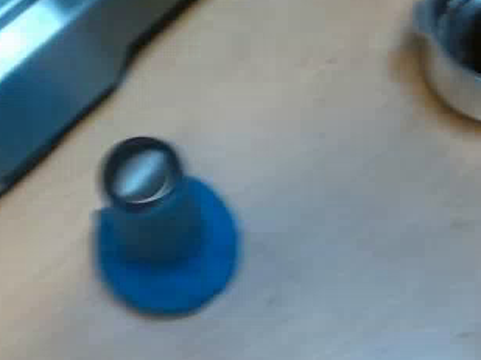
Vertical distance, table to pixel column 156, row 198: 2.7 inches
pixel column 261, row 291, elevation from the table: 0.0 inches
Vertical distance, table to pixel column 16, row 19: 2.2 inches
